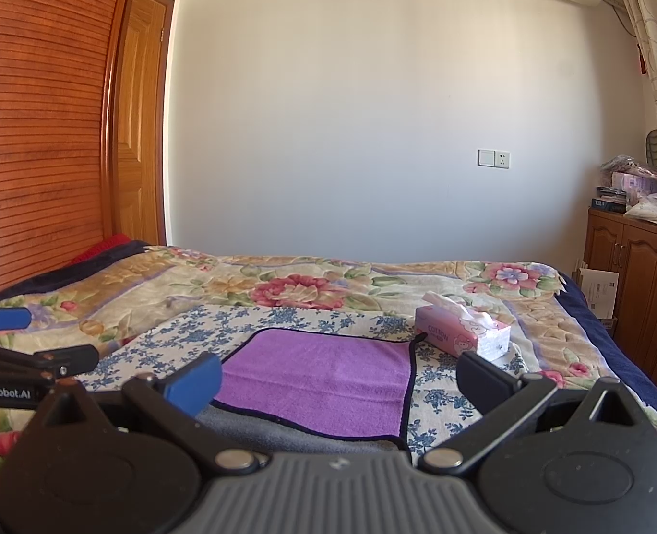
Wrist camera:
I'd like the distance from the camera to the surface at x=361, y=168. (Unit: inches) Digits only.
72.0
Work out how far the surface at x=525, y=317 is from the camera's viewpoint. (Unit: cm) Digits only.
74.4
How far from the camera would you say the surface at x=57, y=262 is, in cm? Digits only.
87.1
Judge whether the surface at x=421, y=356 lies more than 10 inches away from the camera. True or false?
true
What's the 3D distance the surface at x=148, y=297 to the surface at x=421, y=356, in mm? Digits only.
697
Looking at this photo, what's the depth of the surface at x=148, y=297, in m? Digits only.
0.852
